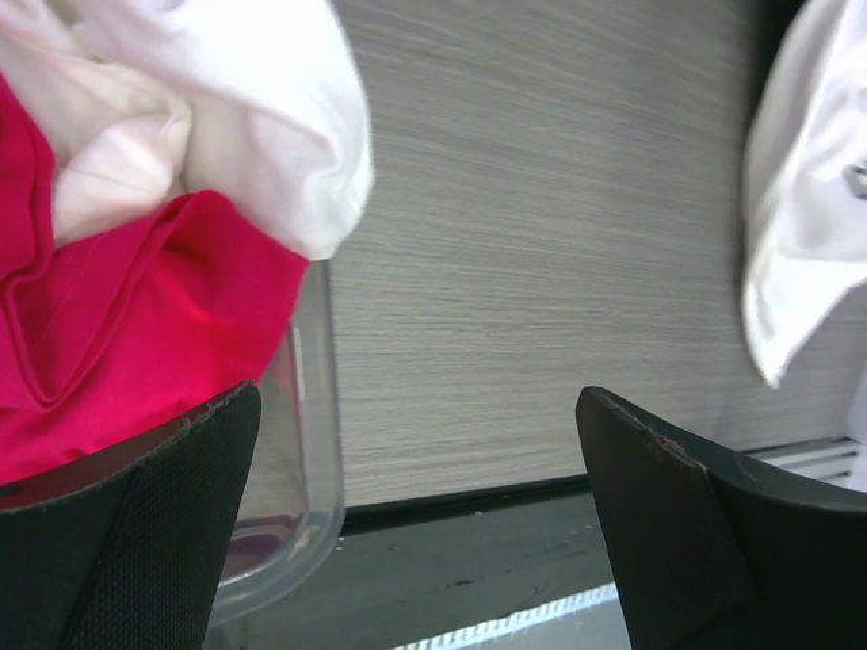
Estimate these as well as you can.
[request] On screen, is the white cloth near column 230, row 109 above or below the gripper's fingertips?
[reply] above
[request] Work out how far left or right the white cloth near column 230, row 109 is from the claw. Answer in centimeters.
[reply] left 6.3
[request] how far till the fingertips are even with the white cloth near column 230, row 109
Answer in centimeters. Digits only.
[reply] 8.7
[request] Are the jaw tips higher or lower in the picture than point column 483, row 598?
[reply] higher
